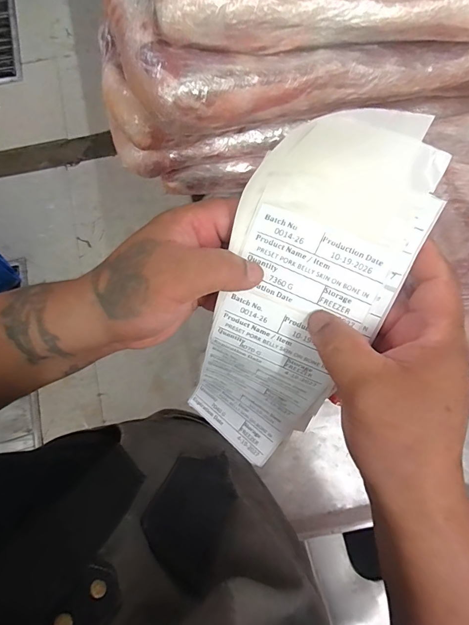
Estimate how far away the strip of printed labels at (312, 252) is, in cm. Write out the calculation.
Opposite edges: (431, 115), (247, 459)
True size ≈ 27.2 cm
Apparent size = √((431 - 247)² + (459 - 115)²) = 390 px
Focal length ≈ 390 px
Depth = focal length × true size / apparent size = 390 × 27.2 / 390 = 27.2 cm
